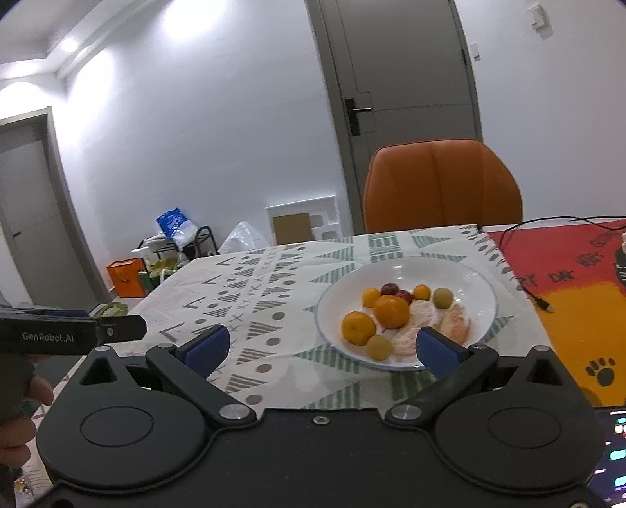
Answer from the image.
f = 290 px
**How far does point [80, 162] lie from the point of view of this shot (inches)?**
approx. 77.2 inches

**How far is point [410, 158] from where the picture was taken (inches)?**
approx. 31.2 inches

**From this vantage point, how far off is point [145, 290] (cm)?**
approx. 221.2 centimeters

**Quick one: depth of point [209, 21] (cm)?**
approx. 138.9 centimeters

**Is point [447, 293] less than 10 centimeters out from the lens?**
no

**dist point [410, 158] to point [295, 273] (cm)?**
approx. 52.3 centimeters

